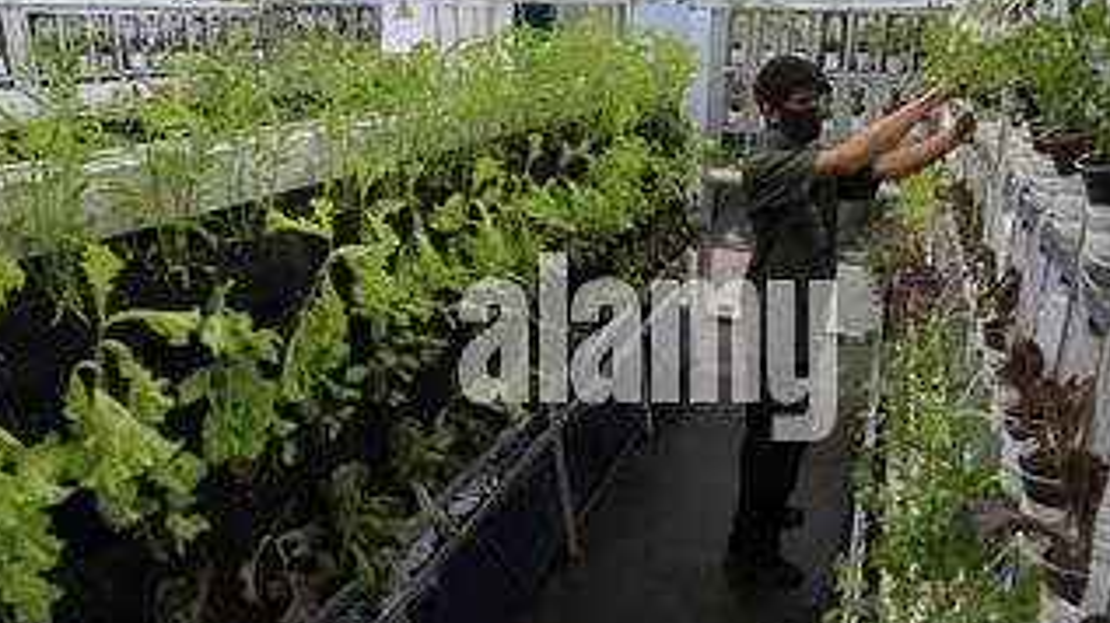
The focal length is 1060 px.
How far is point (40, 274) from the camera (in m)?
1.685
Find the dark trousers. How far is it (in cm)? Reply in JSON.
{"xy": [765, 481], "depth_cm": 358.2}
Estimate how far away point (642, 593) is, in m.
3.644
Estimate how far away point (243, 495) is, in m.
2.051
